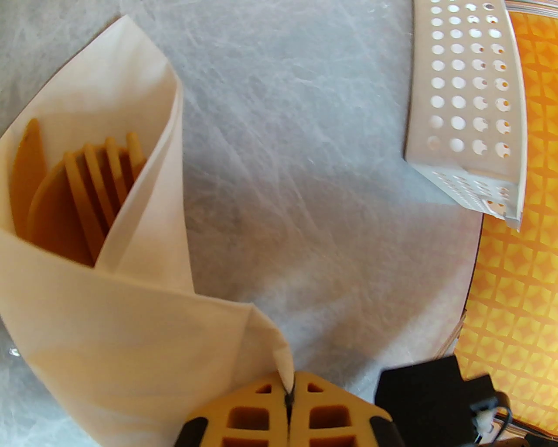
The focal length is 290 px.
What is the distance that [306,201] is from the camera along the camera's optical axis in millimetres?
127

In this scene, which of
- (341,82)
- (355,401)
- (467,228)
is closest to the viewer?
(355,401)

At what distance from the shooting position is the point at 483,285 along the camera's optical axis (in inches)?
19.83

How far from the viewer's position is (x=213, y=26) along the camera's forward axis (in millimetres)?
80

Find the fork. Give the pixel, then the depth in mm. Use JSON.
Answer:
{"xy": [103, 183], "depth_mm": 64}

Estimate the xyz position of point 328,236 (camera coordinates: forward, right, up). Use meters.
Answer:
(0.142, 0.024, -0.002)

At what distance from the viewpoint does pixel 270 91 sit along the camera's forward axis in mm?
102

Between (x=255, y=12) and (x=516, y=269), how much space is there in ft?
2.076

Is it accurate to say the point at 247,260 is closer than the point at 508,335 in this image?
Yes

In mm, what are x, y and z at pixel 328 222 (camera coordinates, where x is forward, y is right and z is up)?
(139, 23, 5)

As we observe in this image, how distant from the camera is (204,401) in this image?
68mm

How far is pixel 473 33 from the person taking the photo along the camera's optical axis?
0.123 meters

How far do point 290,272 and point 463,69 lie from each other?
168 millimetres

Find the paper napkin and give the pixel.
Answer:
[108,332]

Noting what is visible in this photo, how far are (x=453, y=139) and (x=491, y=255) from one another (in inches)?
19.13

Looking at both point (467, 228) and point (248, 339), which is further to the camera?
point (467, 228)

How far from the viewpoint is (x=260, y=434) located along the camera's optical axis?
0.182ft

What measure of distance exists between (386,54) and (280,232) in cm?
13.0

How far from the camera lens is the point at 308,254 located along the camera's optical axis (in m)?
0.135
